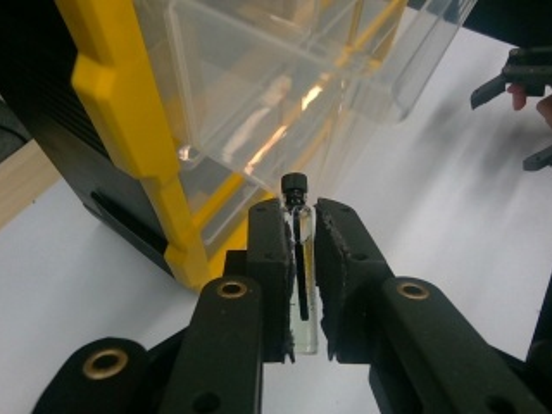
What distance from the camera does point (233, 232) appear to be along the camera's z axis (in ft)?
1.205

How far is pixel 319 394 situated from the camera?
12.90 inches

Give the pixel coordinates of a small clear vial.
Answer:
(301, 266)

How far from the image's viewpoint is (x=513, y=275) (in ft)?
1.289

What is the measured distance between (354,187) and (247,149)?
302mm

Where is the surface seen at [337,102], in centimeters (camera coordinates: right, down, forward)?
(1.8, -3.1, 11.0)

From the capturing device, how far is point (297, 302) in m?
0.088

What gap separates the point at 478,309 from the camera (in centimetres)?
37.3

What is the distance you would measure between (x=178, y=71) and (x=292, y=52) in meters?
0.054

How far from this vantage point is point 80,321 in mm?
346

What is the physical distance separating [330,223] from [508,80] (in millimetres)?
435

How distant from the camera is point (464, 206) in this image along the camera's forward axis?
0.433 meters

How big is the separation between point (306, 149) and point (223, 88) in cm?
3.7

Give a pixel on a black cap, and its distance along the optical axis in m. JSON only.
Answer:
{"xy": [294, 183], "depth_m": 0.099}

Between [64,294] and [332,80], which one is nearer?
[332,80]

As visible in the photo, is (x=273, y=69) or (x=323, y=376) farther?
(x=323, y=376)

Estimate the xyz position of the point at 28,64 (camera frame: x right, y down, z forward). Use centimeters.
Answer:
(-11.1, -6.4, 16.3)

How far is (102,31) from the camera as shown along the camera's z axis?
117 millimetres

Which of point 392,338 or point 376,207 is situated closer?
point 392,338
